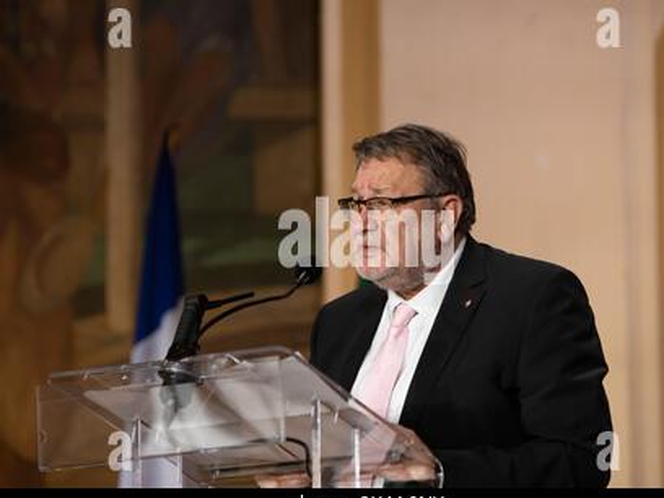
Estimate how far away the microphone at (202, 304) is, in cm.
554.7
